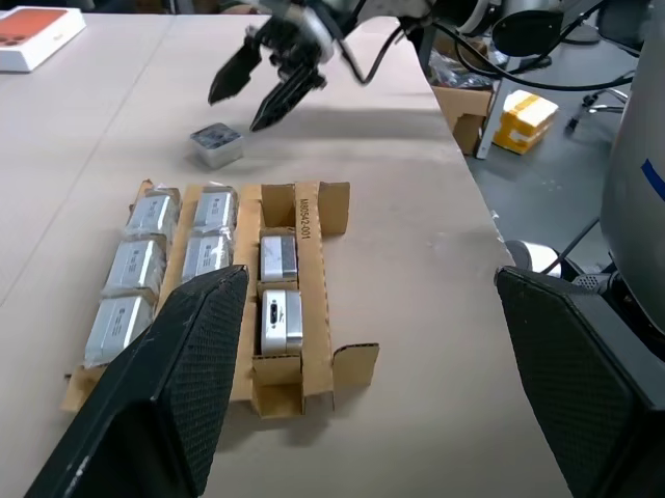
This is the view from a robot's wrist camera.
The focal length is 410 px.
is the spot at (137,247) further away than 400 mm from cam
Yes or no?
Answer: No
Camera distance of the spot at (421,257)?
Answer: 328 mm
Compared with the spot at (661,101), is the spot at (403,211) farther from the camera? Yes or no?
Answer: Yes
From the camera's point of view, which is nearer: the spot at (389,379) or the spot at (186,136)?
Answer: The spot at (389,379)
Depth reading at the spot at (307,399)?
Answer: 245 mm
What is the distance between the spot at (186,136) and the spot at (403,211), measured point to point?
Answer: 250 mm
